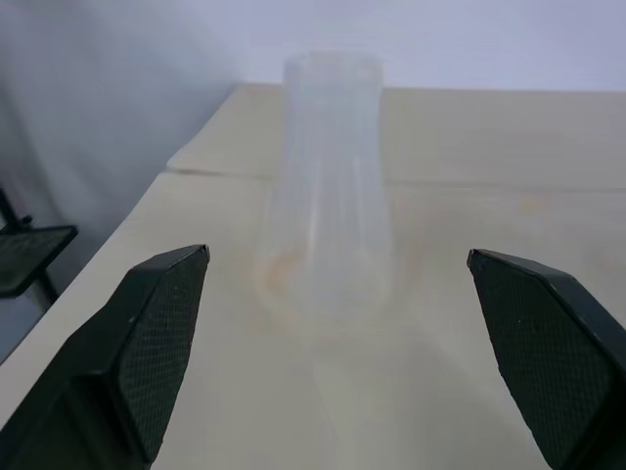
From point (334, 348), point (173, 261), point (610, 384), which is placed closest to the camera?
point (610, 384)

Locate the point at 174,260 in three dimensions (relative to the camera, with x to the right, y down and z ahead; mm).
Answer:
(-29, 5, 81)

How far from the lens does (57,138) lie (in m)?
0.814

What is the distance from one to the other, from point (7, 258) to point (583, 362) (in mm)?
952

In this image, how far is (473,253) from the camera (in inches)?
4.03

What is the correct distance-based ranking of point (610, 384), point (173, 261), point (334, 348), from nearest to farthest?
point (610, 384) → point (173, 261) → point (334, 348)

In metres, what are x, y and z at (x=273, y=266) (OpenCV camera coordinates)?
(-0.026, 0.020, 0.251)

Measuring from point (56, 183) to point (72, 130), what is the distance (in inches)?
5.84

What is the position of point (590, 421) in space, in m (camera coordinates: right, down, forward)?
(0.044, 0.029, 0.060)

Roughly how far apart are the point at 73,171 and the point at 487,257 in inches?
37.80

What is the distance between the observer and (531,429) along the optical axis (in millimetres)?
75

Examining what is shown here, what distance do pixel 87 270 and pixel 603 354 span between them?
27.0 cm

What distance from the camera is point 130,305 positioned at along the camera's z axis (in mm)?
65

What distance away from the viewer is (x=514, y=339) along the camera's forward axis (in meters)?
0.080

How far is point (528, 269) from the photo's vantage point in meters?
0.076

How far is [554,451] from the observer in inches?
2.67

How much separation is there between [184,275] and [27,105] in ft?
3.109

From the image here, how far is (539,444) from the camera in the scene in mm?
72

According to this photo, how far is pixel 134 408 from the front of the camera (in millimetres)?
61

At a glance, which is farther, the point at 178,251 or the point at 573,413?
the point at 178,251

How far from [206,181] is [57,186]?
2.328ft

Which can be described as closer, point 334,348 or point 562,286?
point 562,286

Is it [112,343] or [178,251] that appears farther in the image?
[178,251]
